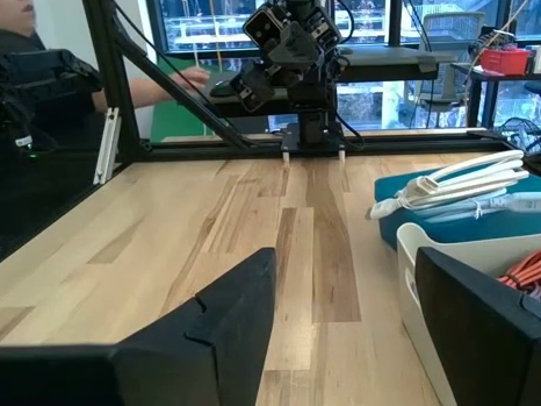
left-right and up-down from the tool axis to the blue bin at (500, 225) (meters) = right: 0.160 and down: 0.091
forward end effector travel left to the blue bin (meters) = 0.223
